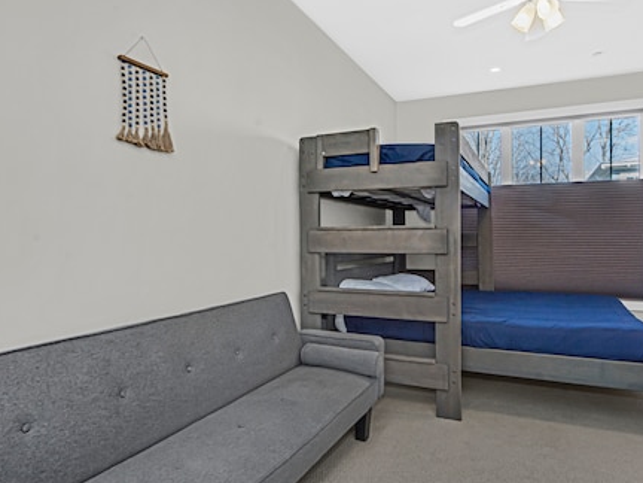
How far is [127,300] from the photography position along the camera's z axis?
1814mm

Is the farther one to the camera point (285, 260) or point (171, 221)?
point (285, 260)

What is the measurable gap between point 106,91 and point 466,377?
3020 millimetres

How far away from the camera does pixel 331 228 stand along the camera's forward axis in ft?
8.84

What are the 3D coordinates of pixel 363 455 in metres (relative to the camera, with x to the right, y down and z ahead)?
(0.23, 1.10, 2.11)

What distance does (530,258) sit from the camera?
4292 mm

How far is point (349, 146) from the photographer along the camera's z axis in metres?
2.63

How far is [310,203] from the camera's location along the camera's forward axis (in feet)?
9.26

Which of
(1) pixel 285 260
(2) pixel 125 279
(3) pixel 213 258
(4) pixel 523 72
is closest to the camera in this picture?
(2) pixel 125 279

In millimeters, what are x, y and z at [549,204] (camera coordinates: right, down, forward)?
(2517, -402, 4192)

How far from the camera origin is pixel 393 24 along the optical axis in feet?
10.3

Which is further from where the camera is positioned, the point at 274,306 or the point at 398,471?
the point at 274,306

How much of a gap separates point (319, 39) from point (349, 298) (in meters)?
2.09

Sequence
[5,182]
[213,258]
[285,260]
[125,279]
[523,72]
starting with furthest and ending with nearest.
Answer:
[523,72] → [285,260] → [213,258] → [125,279] → [5,182]

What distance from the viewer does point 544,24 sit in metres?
2.35

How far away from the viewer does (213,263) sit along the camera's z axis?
7.39ft

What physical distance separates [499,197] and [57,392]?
429 cm

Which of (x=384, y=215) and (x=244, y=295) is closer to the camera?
(x=244, y=295)

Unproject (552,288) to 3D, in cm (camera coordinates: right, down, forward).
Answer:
(255, 52, 419)

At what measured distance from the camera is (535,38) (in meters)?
2.47

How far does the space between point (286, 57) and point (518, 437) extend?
2.82 m

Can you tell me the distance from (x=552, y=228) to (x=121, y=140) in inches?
163

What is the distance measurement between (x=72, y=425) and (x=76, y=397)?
8 cm
